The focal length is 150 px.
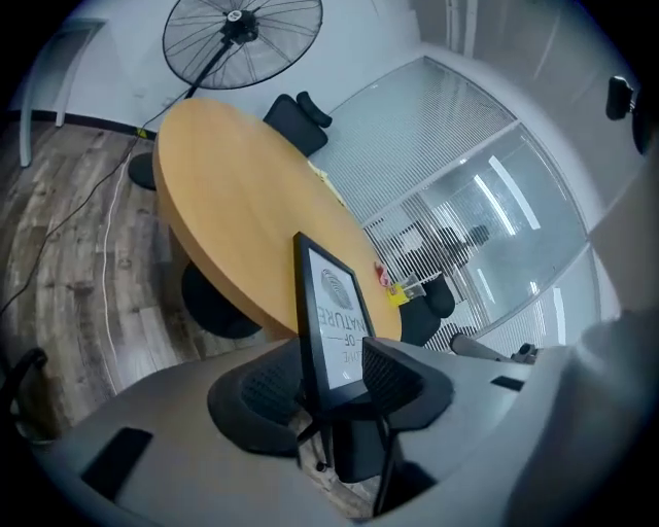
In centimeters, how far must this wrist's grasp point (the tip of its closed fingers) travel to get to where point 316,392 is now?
6.3

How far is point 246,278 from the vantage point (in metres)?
0.122

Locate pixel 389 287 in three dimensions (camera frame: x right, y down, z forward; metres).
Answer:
(0.228, 0.096, 0.570)

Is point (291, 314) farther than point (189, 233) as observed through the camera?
Yes

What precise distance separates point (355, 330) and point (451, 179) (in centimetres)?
119.5

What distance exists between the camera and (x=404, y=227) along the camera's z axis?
981 millimetres

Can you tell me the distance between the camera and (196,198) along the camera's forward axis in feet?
0.368

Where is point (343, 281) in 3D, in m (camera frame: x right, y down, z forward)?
(0.022, 0.032, 0.258)

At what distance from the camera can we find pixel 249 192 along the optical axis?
18.6 cm

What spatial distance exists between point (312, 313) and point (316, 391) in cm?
7.2

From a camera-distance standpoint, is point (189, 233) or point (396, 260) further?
point (396, 260)

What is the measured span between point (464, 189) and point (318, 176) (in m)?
0.960

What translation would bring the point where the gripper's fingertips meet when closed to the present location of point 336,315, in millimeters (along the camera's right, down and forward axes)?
(-1, 13, 78)

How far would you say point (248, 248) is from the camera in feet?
0.460

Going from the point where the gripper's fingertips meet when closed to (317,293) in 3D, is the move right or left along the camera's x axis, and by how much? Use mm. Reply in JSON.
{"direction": "left", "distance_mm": 23}

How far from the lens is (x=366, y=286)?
0.379 meters

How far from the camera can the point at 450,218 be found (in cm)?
85.3

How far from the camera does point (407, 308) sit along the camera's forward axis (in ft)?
2.463

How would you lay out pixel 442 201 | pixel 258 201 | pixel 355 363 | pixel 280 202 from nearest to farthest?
1. pixel 355 363
2. pixel 258 201
3. pixel 280 202
4. pixel 442 201

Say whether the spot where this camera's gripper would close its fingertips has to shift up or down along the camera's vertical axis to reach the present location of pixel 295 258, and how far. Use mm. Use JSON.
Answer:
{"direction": "up", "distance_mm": 58}

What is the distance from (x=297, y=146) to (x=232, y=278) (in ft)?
4.363

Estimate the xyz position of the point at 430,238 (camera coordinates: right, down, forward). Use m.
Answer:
(0.662, -0.161, 0.914)

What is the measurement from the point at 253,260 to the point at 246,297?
0.126ft

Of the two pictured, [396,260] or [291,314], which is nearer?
[291,314]

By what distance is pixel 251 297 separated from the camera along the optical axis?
11.6 centimetres

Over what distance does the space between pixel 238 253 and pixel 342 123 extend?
1570mm

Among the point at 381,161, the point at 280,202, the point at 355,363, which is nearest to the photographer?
the point at 355,363
